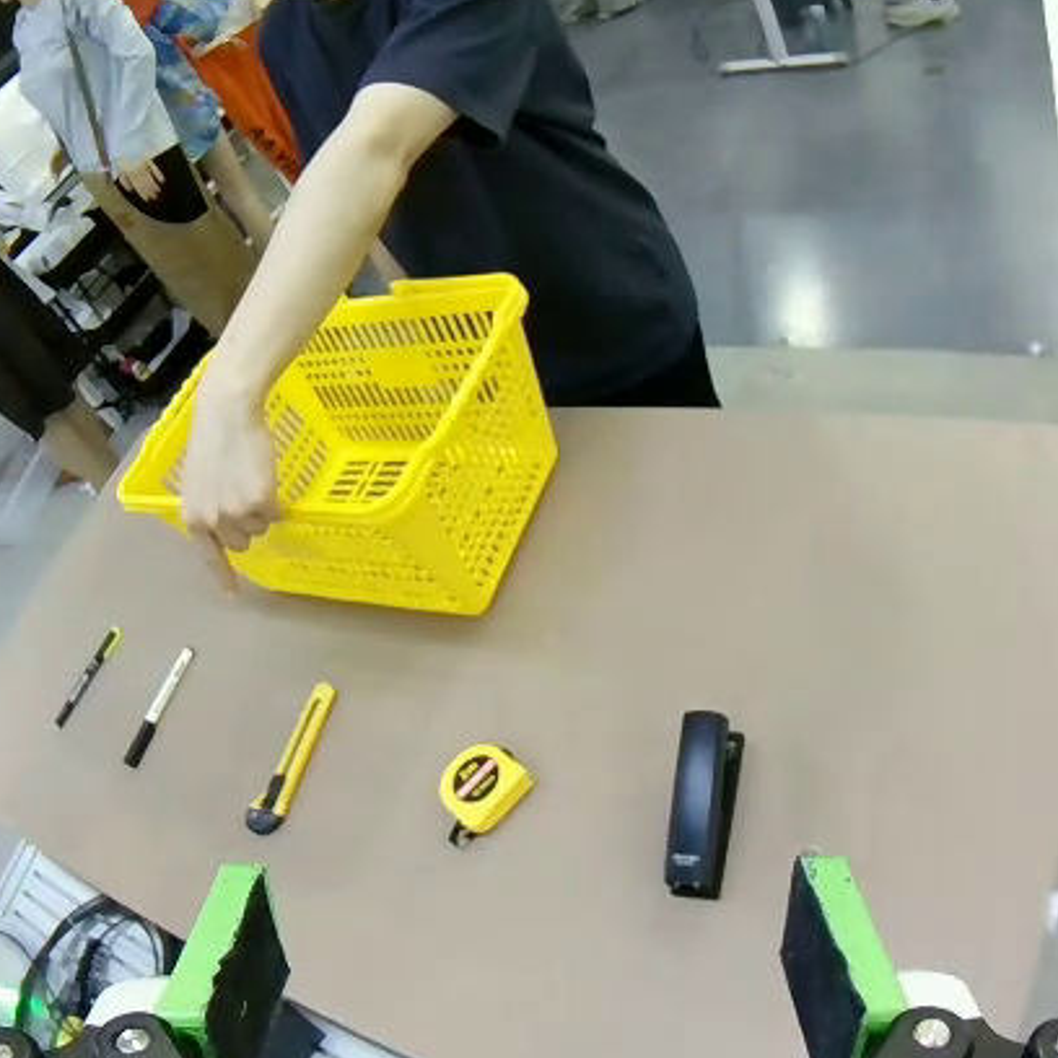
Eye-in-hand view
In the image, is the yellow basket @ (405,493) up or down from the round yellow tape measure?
up
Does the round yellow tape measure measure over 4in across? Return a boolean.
false
